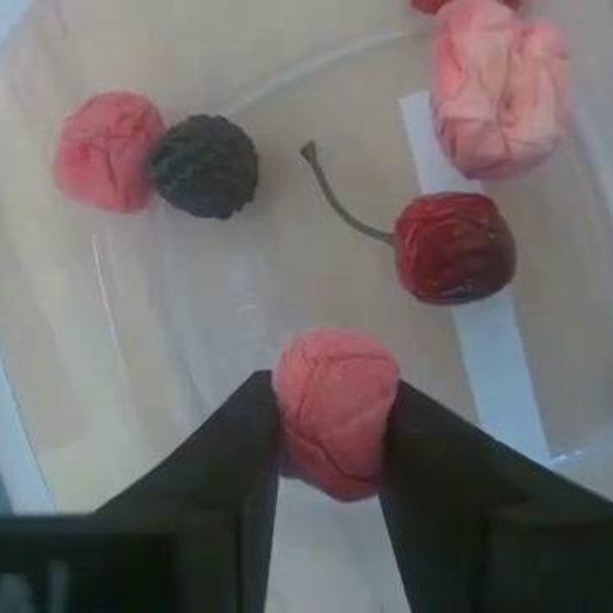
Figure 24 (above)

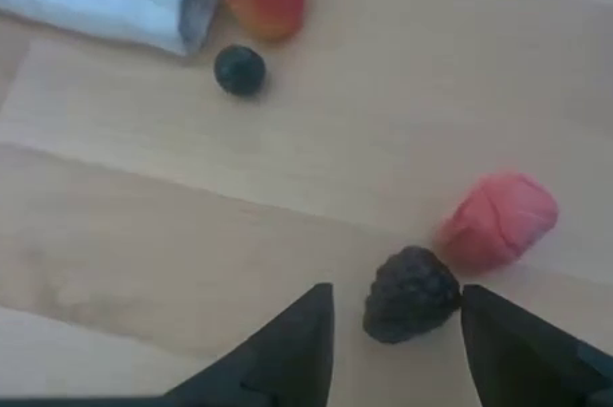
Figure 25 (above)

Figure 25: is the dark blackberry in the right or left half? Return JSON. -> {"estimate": "right"}
